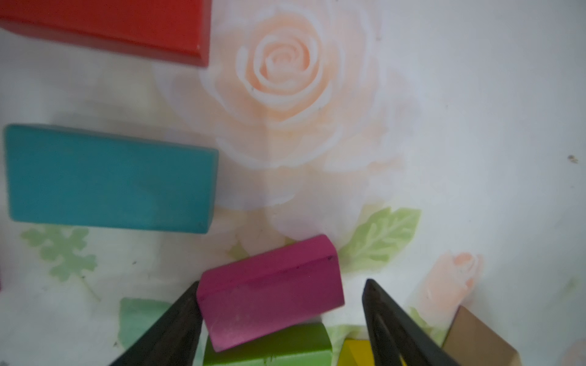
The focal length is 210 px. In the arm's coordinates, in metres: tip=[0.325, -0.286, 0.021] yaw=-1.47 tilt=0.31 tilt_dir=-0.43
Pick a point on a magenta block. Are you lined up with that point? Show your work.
Magenta block: at (269, 295)
Spot straight below the gripper: (286, 293)
Offset right in the picture ≈ -0.009 m
Offset up in the picture ≈ 0.004 m
Picture right, in the arm's axes = (cos(yaw), sin(yaw)) = (cos(-1.47), sin(-1.47)) = (0.101, -0.995)
Picture up, in the arm's axes = (-sin(yaw), cos(yaw)) = (0.995, 0.101)
Move = offset right * picture right + offset up * picture up = -0.009 * (0.101, -0.995) + 0.004 * (0.995, 0.101) = (0.003, 0.009) m
New position = tip + move = (0.325, -0.286) + (0.003, 0.009) = (0.328, -0.277) m
Distance to move = sqrt(0.003^2 + 0.009^2) = 0.009 m
Lined up (within 0.02 m)? 0.009 < 0.02, so yes
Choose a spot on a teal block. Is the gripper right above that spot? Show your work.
Teal block: at (110, 179)
Spot straight below the gripper: (286, 293)
Offset right in the picture ≈ -0.062 m
Offset up in the picture ≈ 0.054 m
Picture right, in the arm's axes = (cos(yaw), sin(yaw)) = (cos(-1.47), sin(-1.47)) = (0.101, -0.995)
Picture up, in the arm's axes = (-sin(yaw), cos(yaw)) = (0.995, 0.101)
Move = offset right * picture right + offset up * picture up = -0.062 * (0.101, -0.995) + 0.054 * (0.995, 0.101) = (0.047, 0.067) m
New position = tip + move = (0.325, -0.286) + (0.047, 0.067) = (0.372, -0.219) m
Distance to move = sqrt(0.047^2 + 0.067^2) = 0.082 m
Lined up (within 0.02 m)? 0.082 >= 0.02, so no
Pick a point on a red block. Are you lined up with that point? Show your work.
Red block: at (126, 28)
Spot straight below the gripper: (286, 293)
Offset right in the picture ≈ -0.051 m
Offset up in the picture ≈ 0.099 m
Picture right, in the arm's axes = (cos(yaw), sin(yaw)) = (cos(-1.47), sin(-1.47)) = (0.101, -0.995)
Picture up, in the arm's axes = (-sin(yaw), cos(yaw)) = (0.995, 0.101)
Move = offset right * picture right + offset up * picture up = -0.051 * (0.101, -0.995) + 0.099 * (0.995, 0.101) = (0.093, 0.061) m
New position = tip + move = (0.325, -0.286) + (0.093, 0.061) = (0.418, -0.225) m
Distance to move = sqrt(0.093^2 + 0.061^2) = 0.111 m
Lined up (within 0.02 m)? 0.111 >= 0.02, so no
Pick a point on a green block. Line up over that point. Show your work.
Green block: at (269, 346)
Spot straight below the gripper: (286, 293)
Offset right in the picture ≈ -0.009 m
Offset up in the picture ≈ -0.025 m
Picture right, in the arm's axes = (cos(yaw), sin(yaw)) = (cos(-1.47), sin(-1.47)) = (0.101, -0.995)
Picture up, in the arm's axes = (-sin(yaw), cos(yaw)) = (0.995, 0.101)
Move = offset right * picture right + offset up * picture up = -0.009 * (0.101, -0.995) + (-0.025) * (0.995, 0.101) = (-0.026, 0.006) m
New position = tip + move = (0.325, -0.286) + (-0.026, 0.006) = (0.299, -0.280) m
Distance to move = sqrt((-0.026)^2 + 0.006^2) = 0.027 m
Lined up before the move (within 0.02 m)? 0.027 >= 0.02, so no
